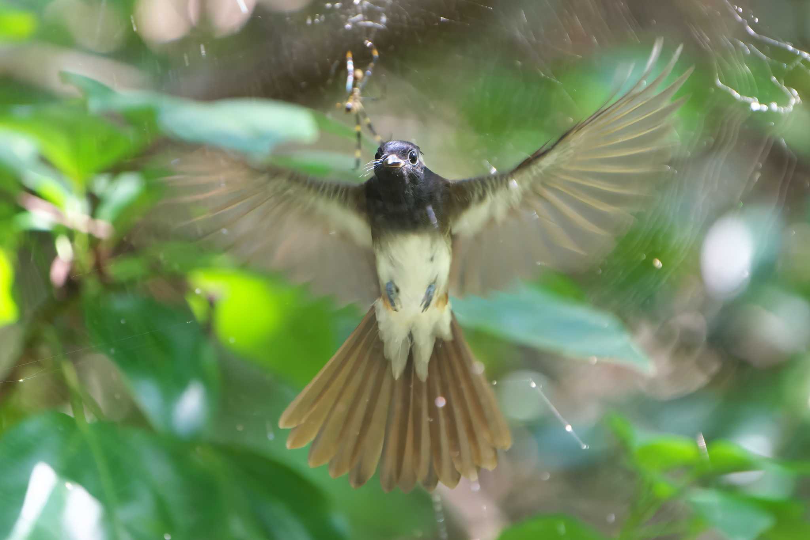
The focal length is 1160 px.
1. Distance between the hanging spider located at (356, 96) and the black-headed bird located at (417, 271) please
about 5.3cm
2. Would you say the spot at (628, 32) is behind the black-headed bird located at (417, 271), depth-wise, from the camera's view? Write 1 for yes and 0 for no.
1
3. Give the depth of the hanging spider located at (356, 96) relative to the camera.
about 32.7cm
4. Are the camera and the spot at (537, 118) separated by more than 60cm? Write 1 for yes and 0 for no.
0
5. What's the depth of the spot at (114, 138) in this frame?
about 33.0cm
6. Report the point-to-point distance between the spot at (241, 341) and the spot at (628, 32).
about 16.8cm
7. Tell me the distance from the camera to the spot at (241, 341).
about 36.9cm
